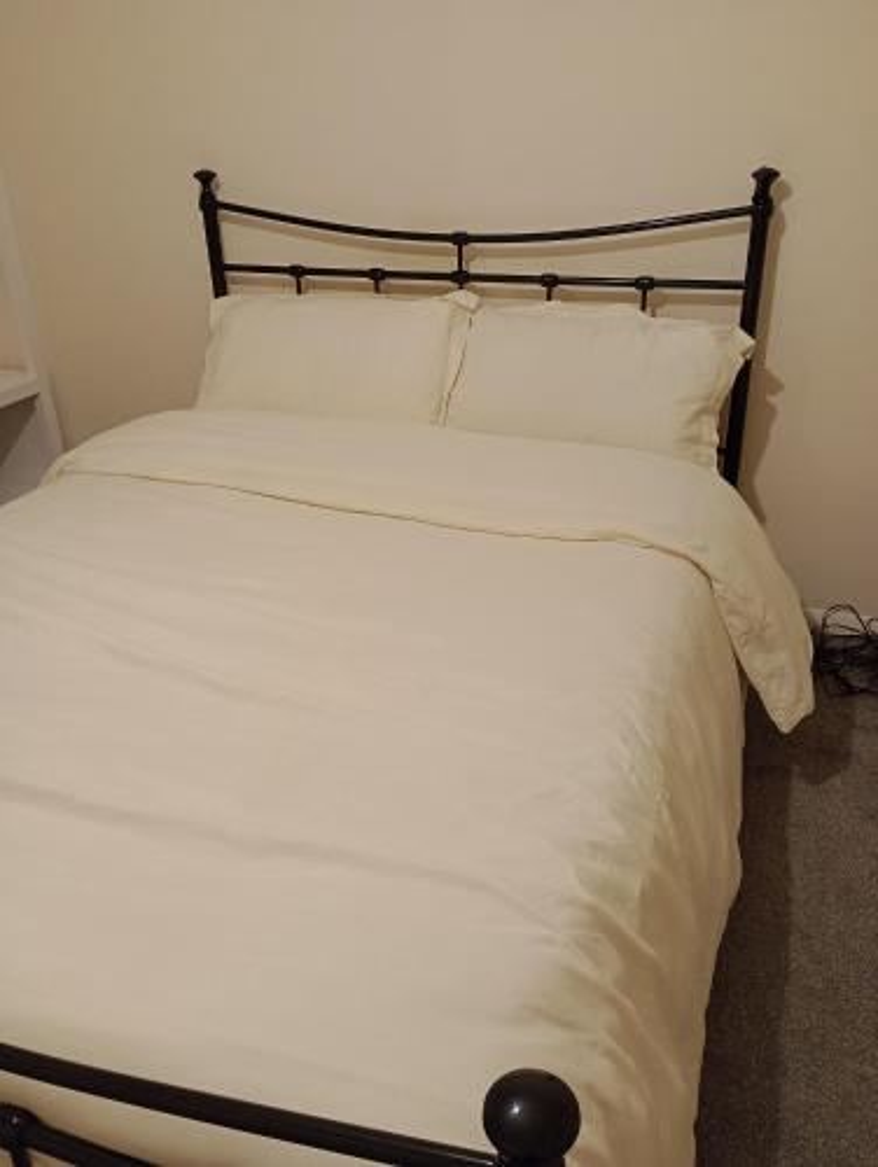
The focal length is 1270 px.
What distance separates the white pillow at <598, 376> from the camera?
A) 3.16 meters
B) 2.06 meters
A

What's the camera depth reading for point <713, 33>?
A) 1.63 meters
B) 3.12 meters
B

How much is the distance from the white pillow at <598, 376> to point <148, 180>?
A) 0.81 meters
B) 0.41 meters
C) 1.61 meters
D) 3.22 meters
C

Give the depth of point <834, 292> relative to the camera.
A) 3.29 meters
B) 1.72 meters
A

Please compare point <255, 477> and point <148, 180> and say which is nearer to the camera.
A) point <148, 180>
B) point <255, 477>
B

